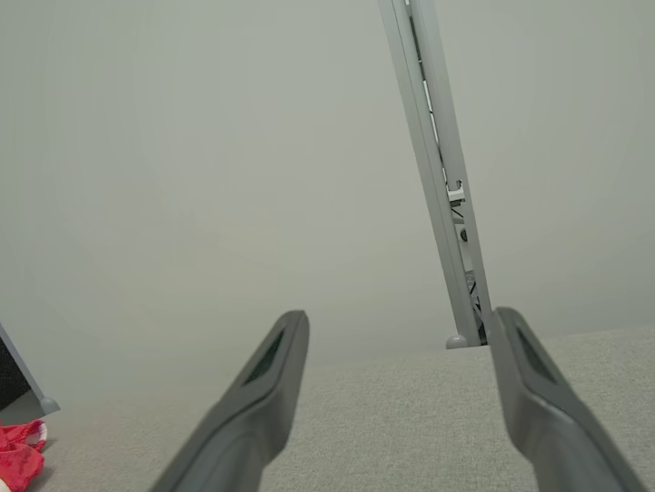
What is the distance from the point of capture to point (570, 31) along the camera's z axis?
56.6 centimetres

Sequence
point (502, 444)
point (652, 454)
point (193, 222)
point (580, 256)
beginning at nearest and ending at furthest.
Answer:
point (652, 454) < point (502, 444) < point (580, 256) < point (193, 222)

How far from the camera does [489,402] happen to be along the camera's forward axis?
34.4 cm

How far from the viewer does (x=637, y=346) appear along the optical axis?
36.1 centimetres

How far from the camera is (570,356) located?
0.384 m

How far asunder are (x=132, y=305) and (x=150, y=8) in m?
0.519

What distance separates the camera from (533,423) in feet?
0.245

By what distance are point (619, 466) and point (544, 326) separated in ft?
2.327

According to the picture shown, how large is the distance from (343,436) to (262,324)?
506 millimetres

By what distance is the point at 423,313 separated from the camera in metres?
0.745

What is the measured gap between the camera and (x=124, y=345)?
964mm

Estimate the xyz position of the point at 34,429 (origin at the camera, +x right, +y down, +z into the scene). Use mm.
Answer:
(-334, 211, 540)

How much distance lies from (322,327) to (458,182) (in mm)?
348

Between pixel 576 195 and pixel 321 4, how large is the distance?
1.488 feet

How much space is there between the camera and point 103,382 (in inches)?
40.00

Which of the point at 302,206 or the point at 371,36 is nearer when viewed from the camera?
the point at 371,36

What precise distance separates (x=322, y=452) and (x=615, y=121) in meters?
0.568

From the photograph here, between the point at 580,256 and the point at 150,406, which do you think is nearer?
the point at 150,406

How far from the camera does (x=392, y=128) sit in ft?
2.212

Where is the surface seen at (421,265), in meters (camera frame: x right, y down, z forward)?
(0.153, 0.031, 0.722)

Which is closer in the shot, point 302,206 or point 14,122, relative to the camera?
point 302,206

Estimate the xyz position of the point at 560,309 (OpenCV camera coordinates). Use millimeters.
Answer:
(375, 102, 675)

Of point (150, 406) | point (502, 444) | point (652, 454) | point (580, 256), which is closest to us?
point (652, 454)
